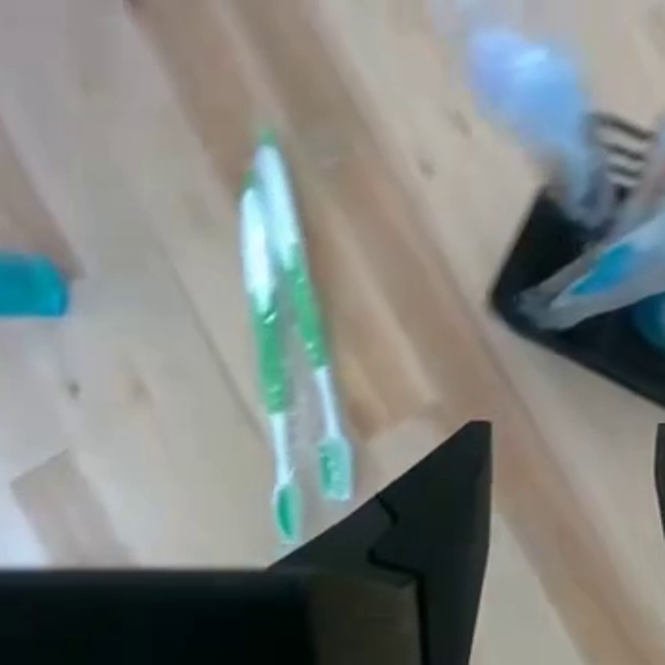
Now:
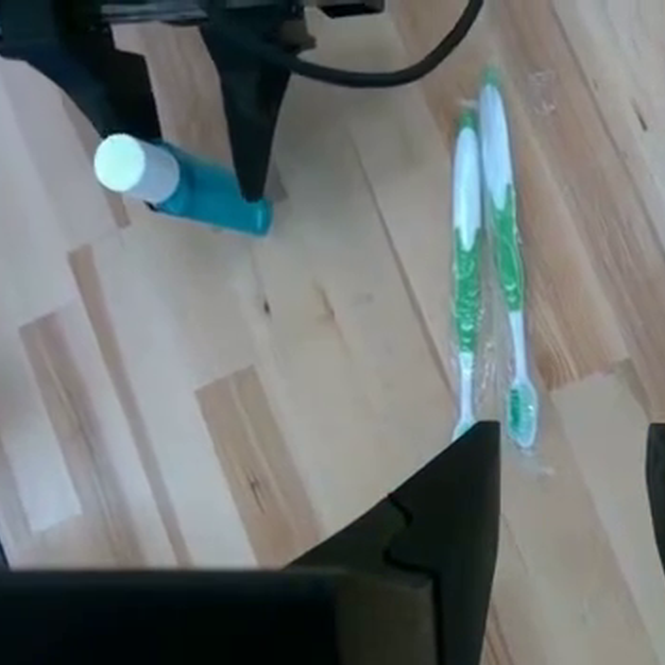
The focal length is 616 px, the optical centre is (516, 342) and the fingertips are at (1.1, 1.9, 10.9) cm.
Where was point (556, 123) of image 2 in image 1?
[340, 176]
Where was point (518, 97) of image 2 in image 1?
[301, 153]
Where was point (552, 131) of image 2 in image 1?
[336, 183]
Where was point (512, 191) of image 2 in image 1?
[301, 248]
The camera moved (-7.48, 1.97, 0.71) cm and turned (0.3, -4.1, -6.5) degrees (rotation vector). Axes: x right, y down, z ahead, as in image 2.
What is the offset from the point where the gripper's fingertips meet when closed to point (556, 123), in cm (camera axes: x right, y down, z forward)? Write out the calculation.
Same point in image 1: (340, 176)
Lens distortion: small
With the camera's turn undone = (340, 176) rotated by (-0.3, 4.1, 6.5) degrees = (406, 166)
Parallax in x = 406 - 556 = -150 px
Pixels from centre = 406 - 516 = -110 px
Depth = (focal length * move right - pixels from centre * move ahead) / parallax = (616 * (-7.48) - (-110) * 0.71) / (-150) = (-4607.68 - (-78.1)) / (-150) = -4529.58 / (-150) = 30.2 cm
Right of the camera = (x - centre x) * depth / focal length = (556 - 516) * 30.2 / 616 = 2.0 cm
Down from the camera = (y - centre y) * depth / focal length = (123 - 342) * 30.2 / 616 = -10.7 cm
From the fingertips = (right, down, depth) - fingertips = (2.0, -10.7, 30.2) - (1.1, 1.9, 10.9) = (0.9, -12.6, 19.3) cm
Would closing now pinch that exact spot? no
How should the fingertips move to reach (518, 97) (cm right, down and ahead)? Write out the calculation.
Same point in image 1: (301, 153)
Lens distortion: small
With the camera's turn undone = (301, 153) rotated by (-0.3, 4.1, 6.5) degrees = (371, 140)
Parallax in x = 371 - 518 = -147 px
Pixels from centre = 371 - 516 = -145 px
Depth = (focal length * move right - pixels from centre * move ahead) / parallax = (616 * (-7.48) - (-145) * 0.71) / (-147) = (-4607.68 - (-102.95)) / (-147) = -4504.73 / (-147) = 30.6 cm
Right of the camera = (x - centre x) * depth / focal length = (518 - 516) * 30.6 / 616 = 0.1 cm
Down from the camera = (y - centre y) * depth / focal length = (97 - 342) * 30.6 / 616 = -12.2 cm
From the fingertips = (right, down, depth) - fingertips = (0.1, -12.2, 30.6) - (1.1, 1.9, 10.9) = (-1.0, -14.1, 19.7) cm
Would closing now pinch that exact spot? no
